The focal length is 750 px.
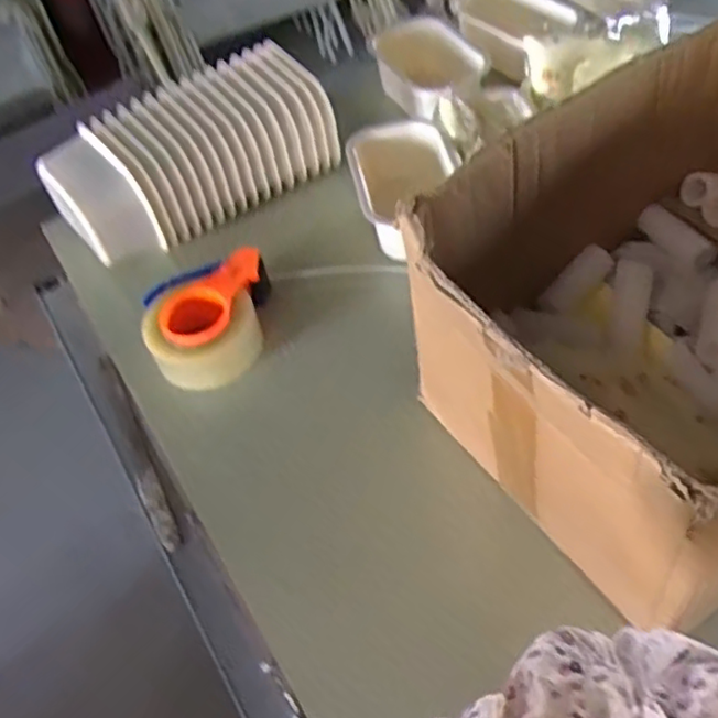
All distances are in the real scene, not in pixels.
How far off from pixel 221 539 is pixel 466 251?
37.7 cm

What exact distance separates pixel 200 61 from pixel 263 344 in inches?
50.82

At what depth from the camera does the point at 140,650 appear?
1.683 metres

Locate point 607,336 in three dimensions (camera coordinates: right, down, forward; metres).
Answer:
(0.244, -0.022, 0.736)

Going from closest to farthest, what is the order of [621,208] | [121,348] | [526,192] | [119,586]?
[526,192] < [621,208] < [121,348] < [119,586]

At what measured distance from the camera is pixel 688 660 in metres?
0.241

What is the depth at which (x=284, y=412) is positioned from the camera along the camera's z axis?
81.4cm

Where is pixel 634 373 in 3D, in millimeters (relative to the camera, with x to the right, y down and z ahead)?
(262, 14, 709)

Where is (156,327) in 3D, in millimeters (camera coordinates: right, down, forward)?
(-215, -33, 797)

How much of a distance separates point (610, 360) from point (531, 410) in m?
0.205

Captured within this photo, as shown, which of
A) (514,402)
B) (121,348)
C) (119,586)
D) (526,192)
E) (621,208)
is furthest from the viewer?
(119,586)

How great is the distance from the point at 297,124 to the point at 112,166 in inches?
9.16

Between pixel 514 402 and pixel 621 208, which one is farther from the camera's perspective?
pixel 621 208

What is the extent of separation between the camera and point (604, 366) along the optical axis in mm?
710

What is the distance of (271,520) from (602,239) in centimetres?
45.9

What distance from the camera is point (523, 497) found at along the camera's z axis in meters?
0.675

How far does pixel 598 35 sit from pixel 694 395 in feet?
1.581

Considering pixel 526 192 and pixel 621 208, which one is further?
pixel 621 208

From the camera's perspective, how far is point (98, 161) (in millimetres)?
821

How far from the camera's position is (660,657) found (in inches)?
9.36

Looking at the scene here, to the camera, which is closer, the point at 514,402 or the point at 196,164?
the point at 514,402

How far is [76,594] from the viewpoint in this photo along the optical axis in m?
1.591

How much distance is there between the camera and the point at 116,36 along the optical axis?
1789mm
